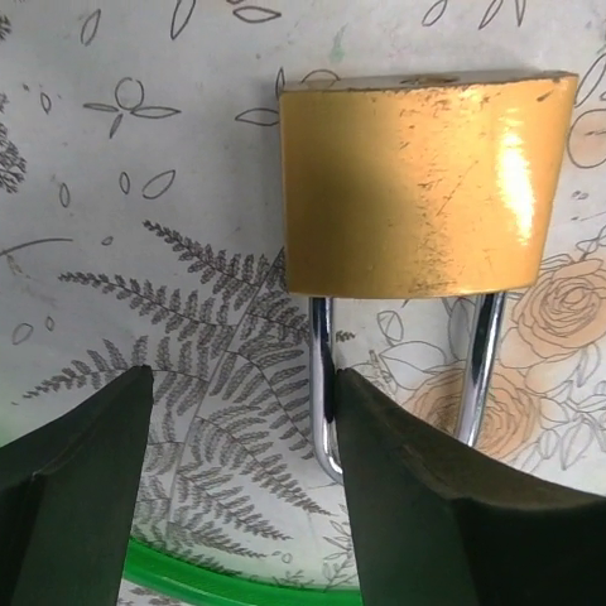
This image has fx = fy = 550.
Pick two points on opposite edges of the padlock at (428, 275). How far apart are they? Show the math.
Physical span ≈ 5.4 cm
Edges: (287, 281), (536, 271)
Apparent span = √((536 − 287)² + (281 − 271)²) = 249 px
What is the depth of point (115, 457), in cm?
10.9
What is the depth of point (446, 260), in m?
0.115
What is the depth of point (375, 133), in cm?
10.4
